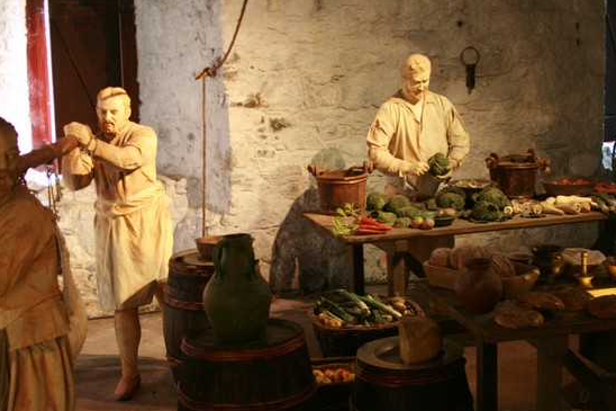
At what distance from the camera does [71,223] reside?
7.64 m

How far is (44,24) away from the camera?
316 inches

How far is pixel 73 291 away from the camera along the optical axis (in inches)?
158

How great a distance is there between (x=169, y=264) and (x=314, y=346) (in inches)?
63.7

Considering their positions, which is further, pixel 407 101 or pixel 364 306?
pixel 407 101

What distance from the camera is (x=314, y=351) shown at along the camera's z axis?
6.60 m

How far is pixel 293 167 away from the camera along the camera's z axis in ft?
25.8

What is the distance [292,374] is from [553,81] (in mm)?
5330

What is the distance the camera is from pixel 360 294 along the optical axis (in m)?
6.47

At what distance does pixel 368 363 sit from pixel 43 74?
499 centimetres

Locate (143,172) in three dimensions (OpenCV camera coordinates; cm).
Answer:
(-106, -21, 579)

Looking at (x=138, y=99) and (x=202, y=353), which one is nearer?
(x=202, y=353)

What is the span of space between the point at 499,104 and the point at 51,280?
18.0ft

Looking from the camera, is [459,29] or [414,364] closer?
[414,364]

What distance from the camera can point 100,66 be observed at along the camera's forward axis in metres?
8.15

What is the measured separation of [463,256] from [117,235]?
7.64 ft

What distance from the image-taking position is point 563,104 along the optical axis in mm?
8556

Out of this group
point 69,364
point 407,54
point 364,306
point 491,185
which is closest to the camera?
point 69,364

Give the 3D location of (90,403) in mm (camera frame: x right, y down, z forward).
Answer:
(-1396, 1270, 5818)

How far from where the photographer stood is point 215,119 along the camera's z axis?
771 cm

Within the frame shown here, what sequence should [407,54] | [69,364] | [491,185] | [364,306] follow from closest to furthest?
1. [69,364]
2. [364,306]
3. [491,185]
4. [407,54]

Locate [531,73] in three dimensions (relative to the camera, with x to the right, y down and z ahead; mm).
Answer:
(2103, -1240, 8415)

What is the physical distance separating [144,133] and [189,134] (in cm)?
210
